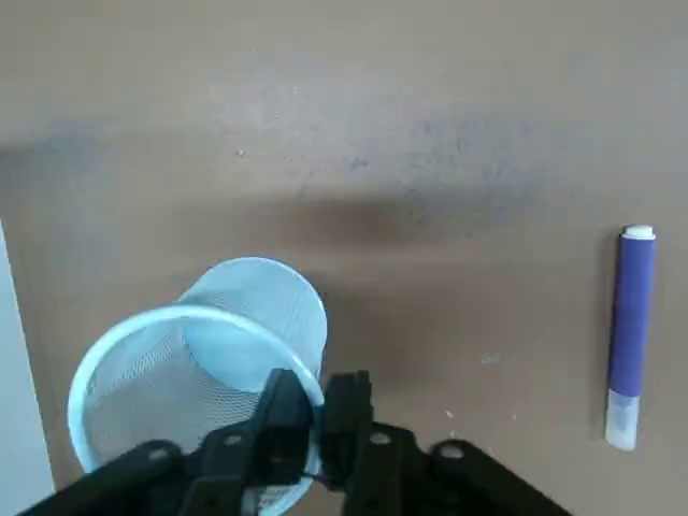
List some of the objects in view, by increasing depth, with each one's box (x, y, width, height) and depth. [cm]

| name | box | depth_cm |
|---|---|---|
| purple marker | [606, 226, 51, 224] | 22.0 |
| white board | [0, 223, 54, 293] | 25.5 |

